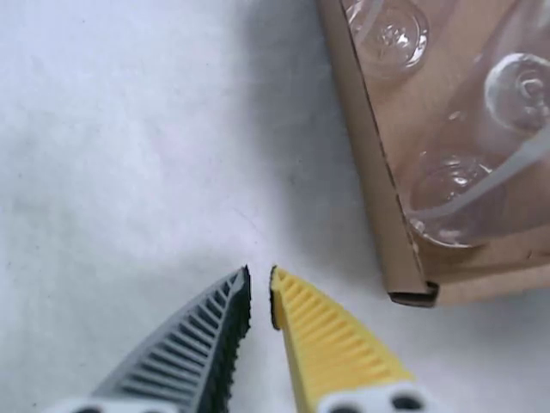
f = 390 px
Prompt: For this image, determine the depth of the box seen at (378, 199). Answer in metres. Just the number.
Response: 0.139

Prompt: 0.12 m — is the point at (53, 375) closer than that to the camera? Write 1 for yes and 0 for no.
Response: 0

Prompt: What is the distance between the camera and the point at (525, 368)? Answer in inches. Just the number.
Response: 5.9

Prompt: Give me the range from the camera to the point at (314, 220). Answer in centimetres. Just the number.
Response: 16.4

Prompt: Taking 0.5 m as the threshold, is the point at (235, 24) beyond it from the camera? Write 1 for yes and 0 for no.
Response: 0

